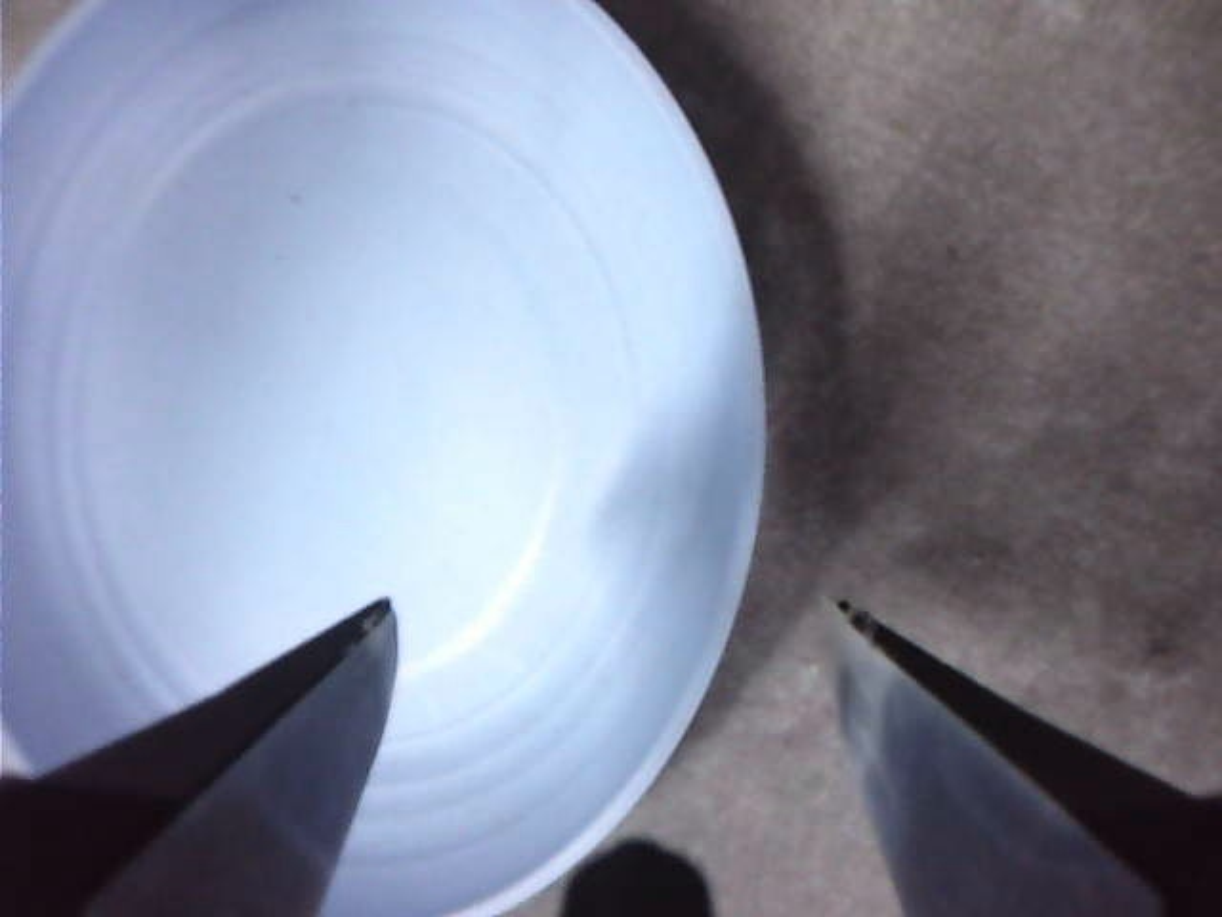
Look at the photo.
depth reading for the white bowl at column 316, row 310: 18.4 cm
